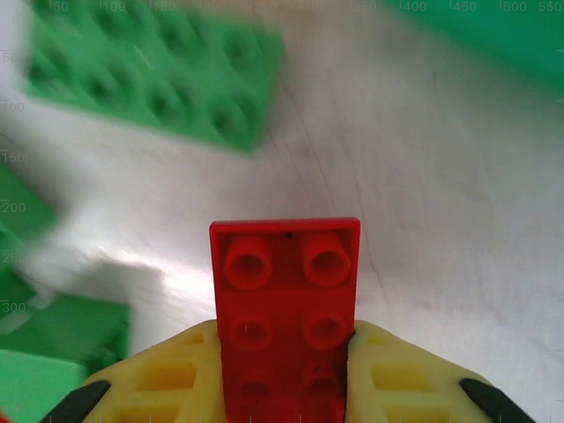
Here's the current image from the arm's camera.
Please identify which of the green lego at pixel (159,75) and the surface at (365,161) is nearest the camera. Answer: green lego at pixel (159,75)
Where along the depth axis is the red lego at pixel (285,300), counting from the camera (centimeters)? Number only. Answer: 7.7
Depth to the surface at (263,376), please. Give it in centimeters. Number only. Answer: 8.2
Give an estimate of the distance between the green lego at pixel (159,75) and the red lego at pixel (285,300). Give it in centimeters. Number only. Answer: 6.3
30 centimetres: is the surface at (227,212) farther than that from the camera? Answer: no
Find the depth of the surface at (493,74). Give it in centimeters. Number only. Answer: 10.1
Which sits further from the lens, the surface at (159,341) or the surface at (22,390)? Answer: surface at (159,341)
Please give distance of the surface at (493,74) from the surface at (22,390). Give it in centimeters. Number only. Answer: 16.5
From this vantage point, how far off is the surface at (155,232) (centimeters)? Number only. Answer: 11.9
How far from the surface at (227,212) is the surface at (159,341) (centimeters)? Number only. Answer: 5.7
